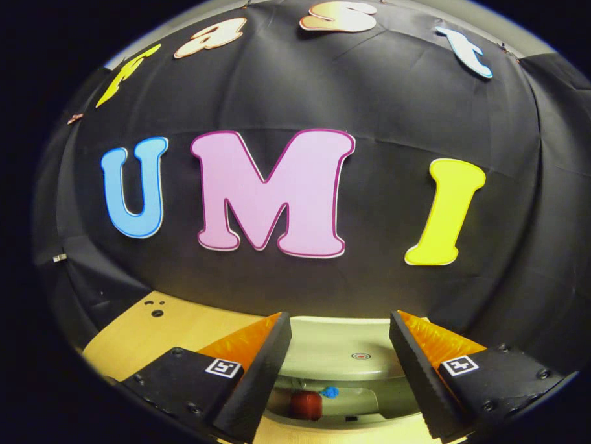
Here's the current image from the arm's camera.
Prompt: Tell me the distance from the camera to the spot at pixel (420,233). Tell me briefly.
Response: Close to 40.8 cm.

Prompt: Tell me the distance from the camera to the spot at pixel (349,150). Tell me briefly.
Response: Close to 36.7 cm.

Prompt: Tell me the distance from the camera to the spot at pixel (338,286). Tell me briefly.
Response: Close to 49.4 cm.

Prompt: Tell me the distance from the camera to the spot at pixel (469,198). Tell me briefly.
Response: Close to 35.4 cm.

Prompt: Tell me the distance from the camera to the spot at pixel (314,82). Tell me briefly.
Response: Close to 33.4 cm.

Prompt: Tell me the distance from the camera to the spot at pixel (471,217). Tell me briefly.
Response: Close to 36.9 cm.

